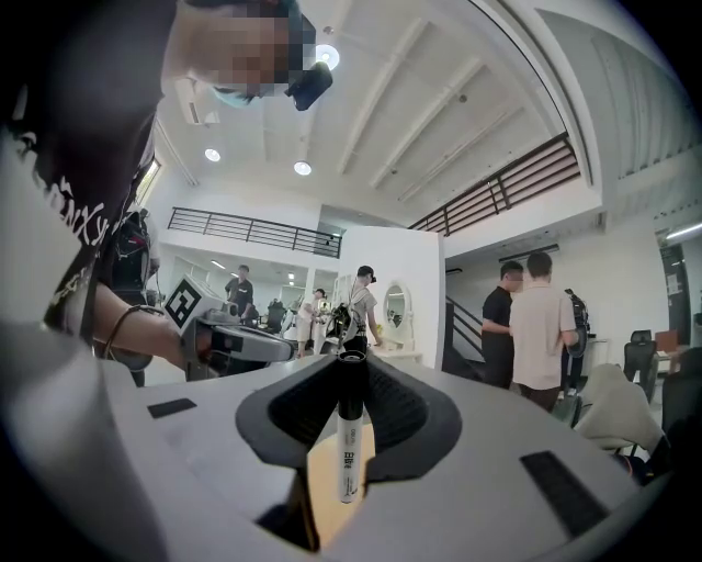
Is it the case that the point at (386, 343) is closer to the camera than the point at (250, 154)? Yes or no?
Yes

Is it the case that the point at (416, 247) is closer to the camera than the point at (226, 193)? Yes or no?
Yes

Is it the case that the point at (387, 127) is closer to the camera than the point at (219, 348)? Yes or no?
No

How far away from the viewer does the point at (404, 138) sit? No need to be exact. Write numbers in words.
Three hundred fifty-seven centimetres

What is the true 3D distance from the point at (226, 193) to the point at (416, 247)? No need to be exact. Write numbers in words.
Five hundred eighty-seven centimetres

